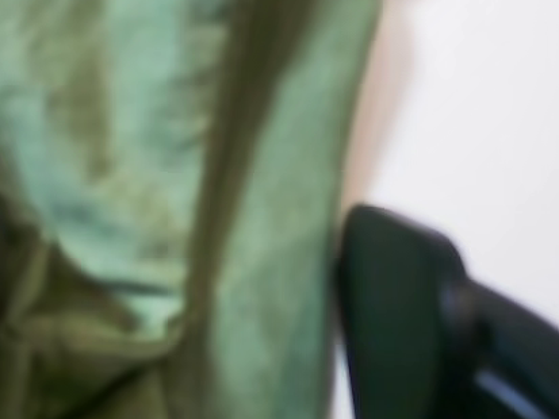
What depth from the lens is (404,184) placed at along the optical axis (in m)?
0.111

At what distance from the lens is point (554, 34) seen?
117mm

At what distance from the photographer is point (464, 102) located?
0.114 m

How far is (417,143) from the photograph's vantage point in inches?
4.41

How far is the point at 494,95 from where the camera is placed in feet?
0.376
